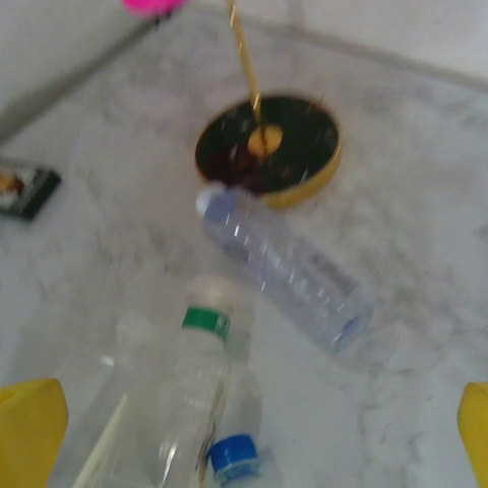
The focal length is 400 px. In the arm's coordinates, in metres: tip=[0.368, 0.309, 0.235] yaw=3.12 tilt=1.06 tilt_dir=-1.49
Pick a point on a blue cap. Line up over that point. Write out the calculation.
Blue cap: at (235, 458)
Going straight down, the gripper lands at: (321, 486)
Offset right in the picture ≈ -0.050 m
Offset up in the picture ≈ 0.013 m
Picture right, in the arm's axes = (cos(yaw), sin(yaw)) = (cos(3.12), sin(3.12)) = (-1.000, 0.022)
Picture up, in the arm's axes = (-sin(yaw), cos(yaw)) = (-0.022, -1.000)
Move = offset right × picture right + offset up × picture up = -0.050 × (-1.000, 0.022) + 0.013 × (-0.022, -1.000) = (0.050, -0.014) m
Goal = tip + move = (0.368, 0.309) + (0.050, -0.014) = (0.418, 0.295) m
Length of the move = √(0.050² + (-0.014)²) = 0.052 m
Lined up to begin with (within 0.02 m)? 0.052 ≥ 0.02, so no
